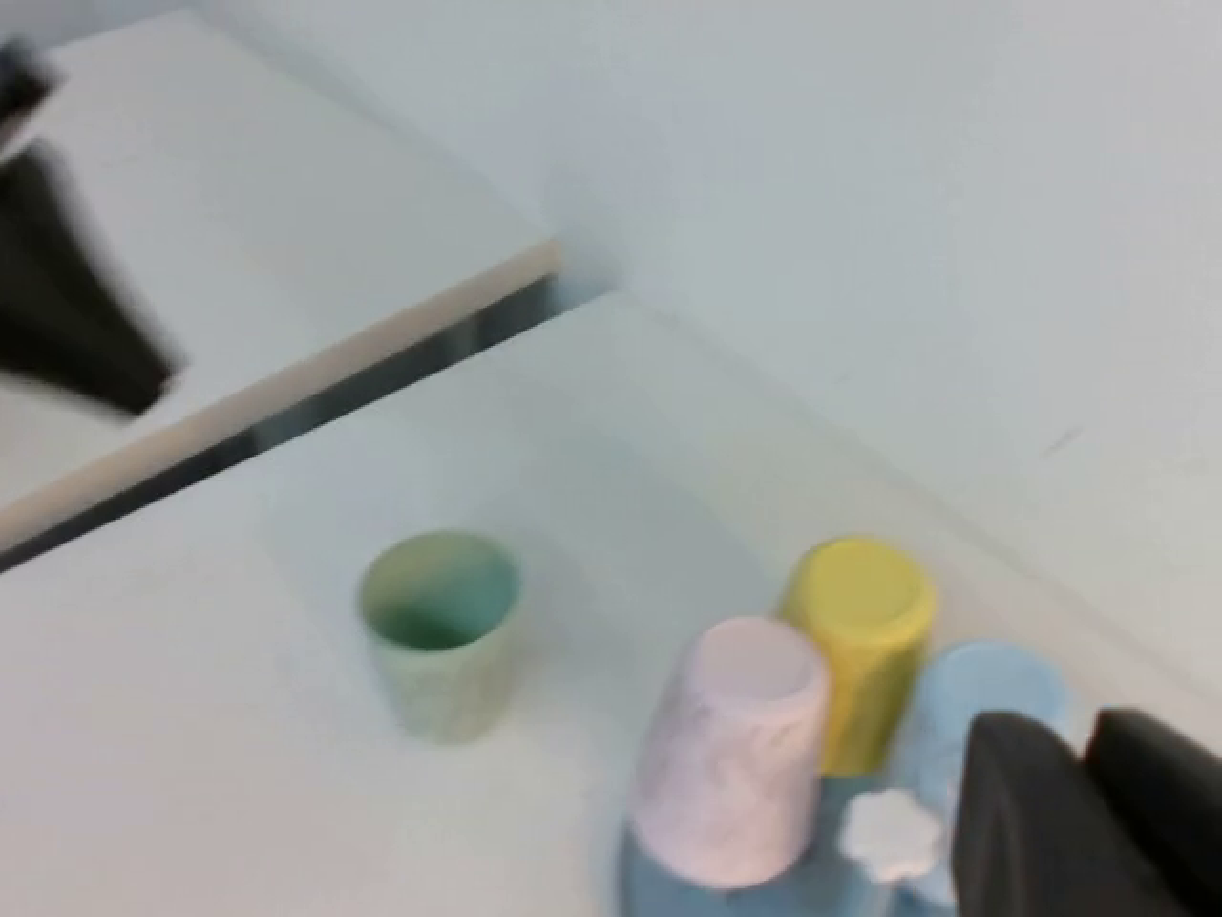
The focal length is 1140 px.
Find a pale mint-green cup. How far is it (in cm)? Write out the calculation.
Location: (440, 593)
Edges: (440, 532), (440, 742)
Apparent span = 742 − 532 = 210 px
Real span ≈ 10.8 cm
Distance = focal length × real span / apparent span = 1140 × 10.8 / 210 = 58.6 cm
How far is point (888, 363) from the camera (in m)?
0.704
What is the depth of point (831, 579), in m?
0.485
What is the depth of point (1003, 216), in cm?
60.5
